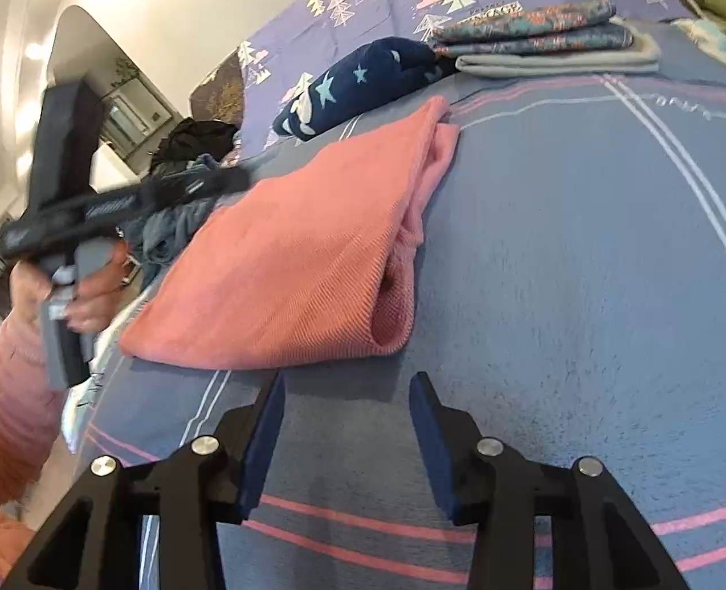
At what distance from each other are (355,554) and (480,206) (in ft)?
0.599

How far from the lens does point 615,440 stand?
0.084 m

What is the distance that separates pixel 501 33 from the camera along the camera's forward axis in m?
0.252

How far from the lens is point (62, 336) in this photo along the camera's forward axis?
17.4 centimetres

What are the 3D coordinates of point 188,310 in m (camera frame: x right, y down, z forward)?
(-0.167, 0.015, 0.306)

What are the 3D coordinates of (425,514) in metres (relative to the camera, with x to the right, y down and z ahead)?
(0.022, 0.075, 0.101)

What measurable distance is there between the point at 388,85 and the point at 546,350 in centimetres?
40.3

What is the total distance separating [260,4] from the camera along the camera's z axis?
3.504 feet

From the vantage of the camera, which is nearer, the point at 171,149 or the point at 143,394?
the point at 143,394

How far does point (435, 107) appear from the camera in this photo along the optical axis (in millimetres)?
284

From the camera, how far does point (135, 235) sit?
1173mm

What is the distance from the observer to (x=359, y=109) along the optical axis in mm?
459

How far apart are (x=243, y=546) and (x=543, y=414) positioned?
0.138 meters

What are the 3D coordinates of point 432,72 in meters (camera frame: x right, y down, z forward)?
(0.100, -0.305, 0.405)

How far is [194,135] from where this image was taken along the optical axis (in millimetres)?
1244

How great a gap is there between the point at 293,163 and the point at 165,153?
46.03 inches

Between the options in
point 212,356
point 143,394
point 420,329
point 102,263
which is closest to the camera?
point 420,329

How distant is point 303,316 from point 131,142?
430.9 centimetres

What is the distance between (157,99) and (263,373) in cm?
429.7

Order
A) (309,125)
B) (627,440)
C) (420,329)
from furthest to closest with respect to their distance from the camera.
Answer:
(309,125), (420,329), (627,440)

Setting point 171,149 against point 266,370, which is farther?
point 171,149

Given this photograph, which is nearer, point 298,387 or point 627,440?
point 627,440

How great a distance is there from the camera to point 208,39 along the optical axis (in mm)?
1252
